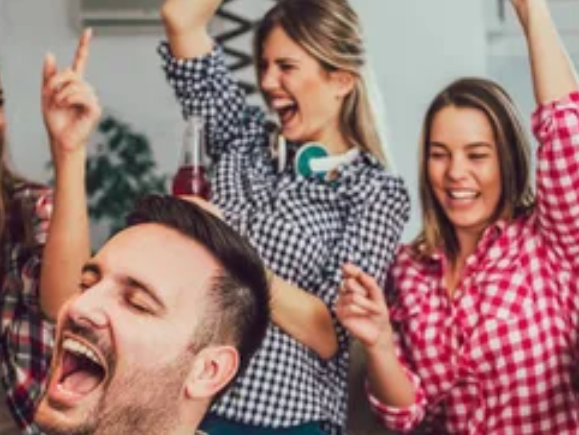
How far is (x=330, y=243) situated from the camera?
236cm

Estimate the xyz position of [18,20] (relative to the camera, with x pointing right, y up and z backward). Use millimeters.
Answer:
(-1392, 1009, -6637)

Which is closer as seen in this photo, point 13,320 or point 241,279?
point 241,279

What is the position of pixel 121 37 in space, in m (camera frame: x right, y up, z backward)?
(-0.86, 0.93, -6.62)

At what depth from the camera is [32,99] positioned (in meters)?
6.64

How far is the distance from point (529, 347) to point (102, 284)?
3.35 ft

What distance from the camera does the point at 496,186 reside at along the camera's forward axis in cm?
234

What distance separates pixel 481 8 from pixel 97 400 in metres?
5.57

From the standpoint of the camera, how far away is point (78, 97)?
194 centimetres

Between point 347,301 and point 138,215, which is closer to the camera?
point 138,215

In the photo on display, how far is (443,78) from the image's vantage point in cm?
660

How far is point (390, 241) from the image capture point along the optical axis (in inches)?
93.6

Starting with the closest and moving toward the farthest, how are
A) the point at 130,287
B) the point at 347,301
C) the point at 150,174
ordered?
the point at 130,287
the point at 347,301
the point at 150,174

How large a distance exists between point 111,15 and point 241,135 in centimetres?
412

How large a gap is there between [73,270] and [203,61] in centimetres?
60

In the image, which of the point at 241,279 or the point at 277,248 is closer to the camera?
the point at 241,279

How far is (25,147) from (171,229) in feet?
17.3

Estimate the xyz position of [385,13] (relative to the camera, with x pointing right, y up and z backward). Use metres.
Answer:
(0.50, 1.06, -6.56)

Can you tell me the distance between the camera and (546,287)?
226 cm

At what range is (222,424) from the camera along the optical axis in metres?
2.24

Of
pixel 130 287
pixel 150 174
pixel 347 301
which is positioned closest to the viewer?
pixel 130 287

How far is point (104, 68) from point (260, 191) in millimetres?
4385

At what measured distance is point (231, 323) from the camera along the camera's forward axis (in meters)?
1.49
